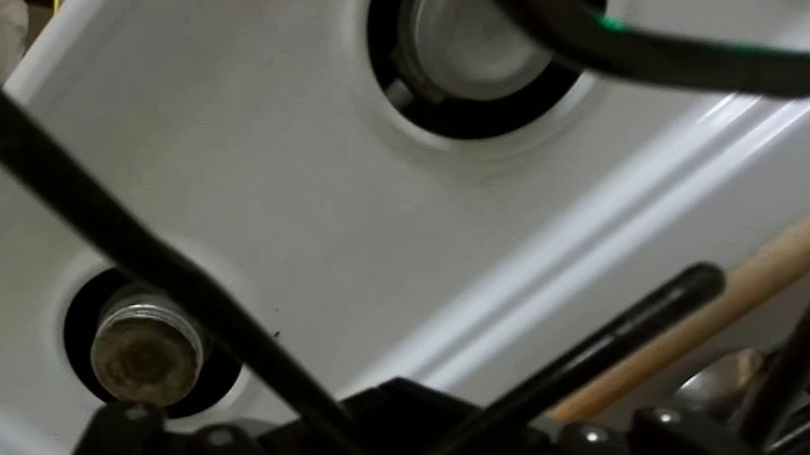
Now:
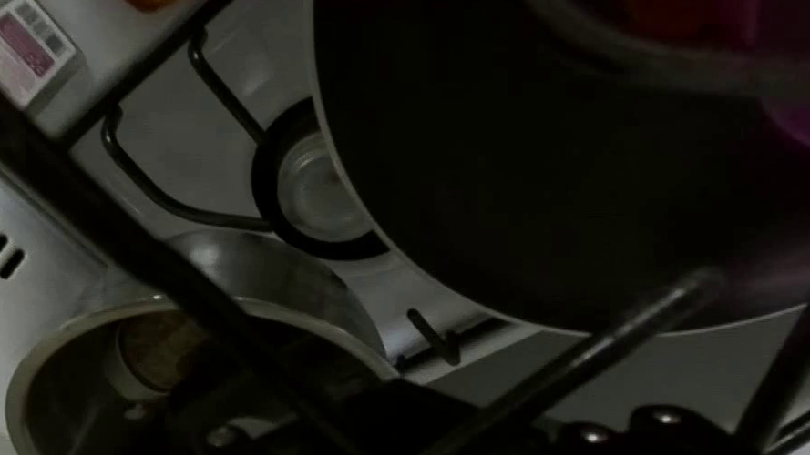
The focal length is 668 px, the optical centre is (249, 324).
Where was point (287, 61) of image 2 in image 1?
out of view
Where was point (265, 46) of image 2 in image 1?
out of view
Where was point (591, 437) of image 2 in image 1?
on the gripper
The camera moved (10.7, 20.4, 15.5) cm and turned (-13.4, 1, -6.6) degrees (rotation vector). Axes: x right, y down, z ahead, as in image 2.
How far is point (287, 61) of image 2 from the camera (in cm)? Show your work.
Match in image 1: out of view, so can't triangulate
Depth ~ 30.6 cm
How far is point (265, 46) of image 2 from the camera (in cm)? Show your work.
Match in image 1: out of view, so can't triangulate
Depth ~ 30.1 cm
